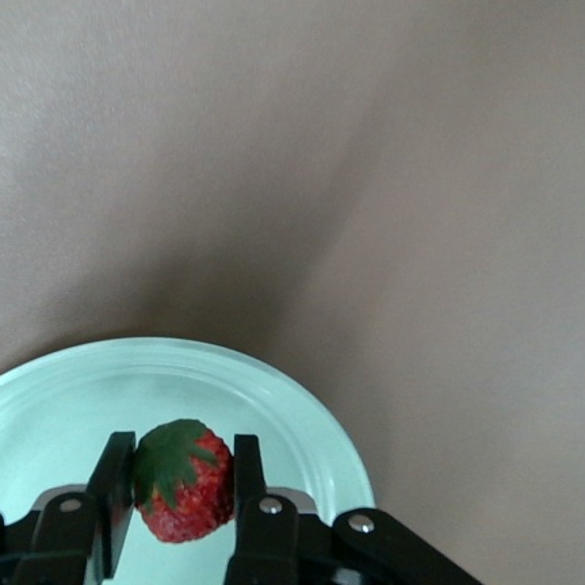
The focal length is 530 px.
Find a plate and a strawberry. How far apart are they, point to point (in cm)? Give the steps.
Plate: pixel (29, 435), depth ~ 20.2 cm
Strawberry: pixel (182, 463), depth ~ 13.5 cm
Offset across the image ~ 6.5 cm
Depth offset = 20.2 - 13.5 = 6.7 cm
Distance = sqrt(offset across the image**2 + depth offset**2) = sqrt(6.5**2 + 6.7**2) = 9.3 cm
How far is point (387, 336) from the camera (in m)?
0.23
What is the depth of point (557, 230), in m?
0.24
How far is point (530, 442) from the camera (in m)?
0.26
